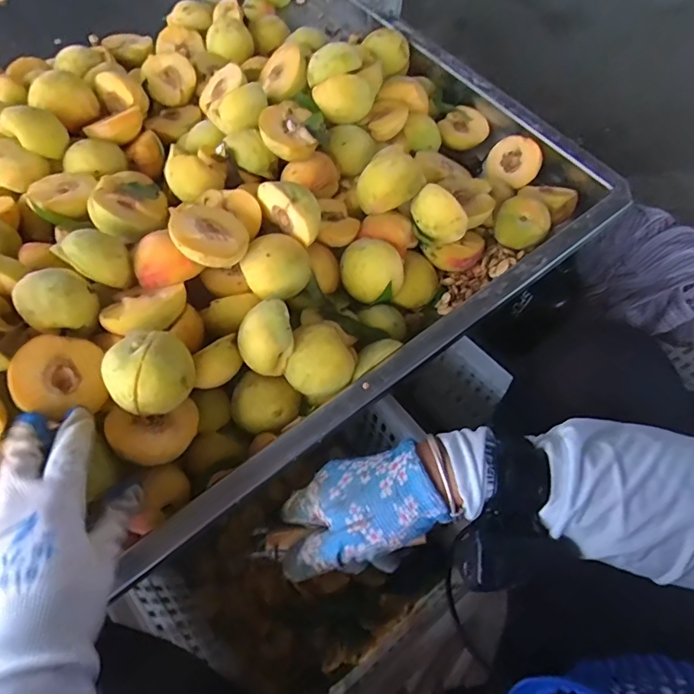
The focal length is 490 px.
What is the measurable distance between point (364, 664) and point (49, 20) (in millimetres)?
1002

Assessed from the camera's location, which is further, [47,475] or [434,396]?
[434,396]

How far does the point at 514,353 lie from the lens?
2.750 feet

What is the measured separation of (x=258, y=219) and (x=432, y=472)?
26.5 centimetres

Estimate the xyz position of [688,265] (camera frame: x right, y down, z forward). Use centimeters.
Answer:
(46.3, -11.0, 66.0)

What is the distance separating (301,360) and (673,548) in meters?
0.278

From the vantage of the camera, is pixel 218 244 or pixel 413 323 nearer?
pixel 218 244

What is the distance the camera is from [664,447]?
0.314m

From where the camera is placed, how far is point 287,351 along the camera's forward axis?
39.3cm

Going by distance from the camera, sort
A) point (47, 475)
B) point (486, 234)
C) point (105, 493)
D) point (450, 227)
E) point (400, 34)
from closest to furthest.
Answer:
1. point (47, 475)
2. point (105, 493)
3. point (450, 227)
4. point (486, 234)
5. point (400, 34)

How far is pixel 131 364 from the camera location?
0.335 metres

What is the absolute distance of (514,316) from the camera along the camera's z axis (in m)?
0.758

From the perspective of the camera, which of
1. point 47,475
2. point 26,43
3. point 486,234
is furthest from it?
point 26,43

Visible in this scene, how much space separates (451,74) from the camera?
596mm

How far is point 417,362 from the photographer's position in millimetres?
417

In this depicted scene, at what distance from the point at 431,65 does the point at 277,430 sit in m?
0.496

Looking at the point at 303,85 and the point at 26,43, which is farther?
the point at 26,43

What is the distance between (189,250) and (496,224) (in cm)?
30.9

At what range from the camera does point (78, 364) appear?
14.45 inches

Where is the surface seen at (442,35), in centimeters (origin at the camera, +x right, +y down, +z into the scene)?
(30.1, -98.4, 153.6)

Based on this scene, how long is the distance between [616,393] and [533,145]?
0.423 m

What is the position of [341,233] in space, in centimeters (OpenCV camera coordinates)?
(-0.6, -11.0, 47.2)

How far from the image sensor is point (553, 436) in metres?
0.340
